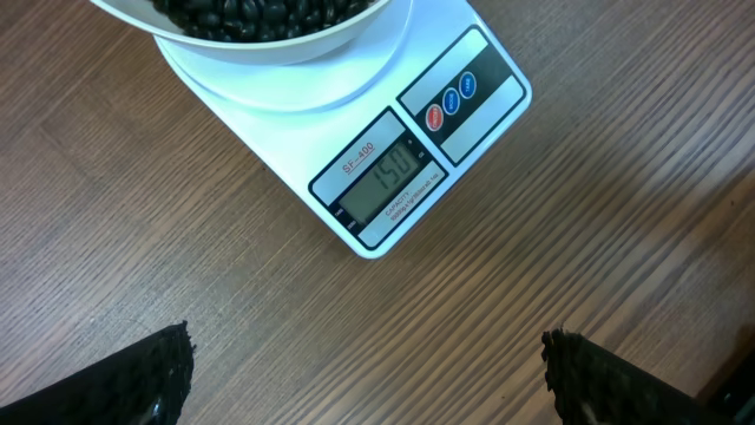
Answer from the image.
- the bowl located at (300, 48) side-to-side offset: left by 0.029 m
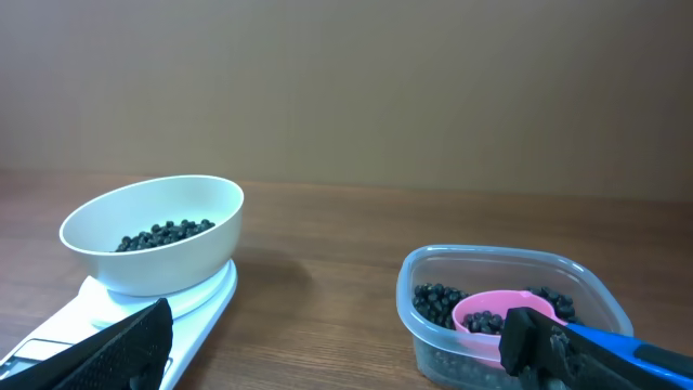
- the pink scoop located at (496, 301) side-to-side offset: right by 0.132 m
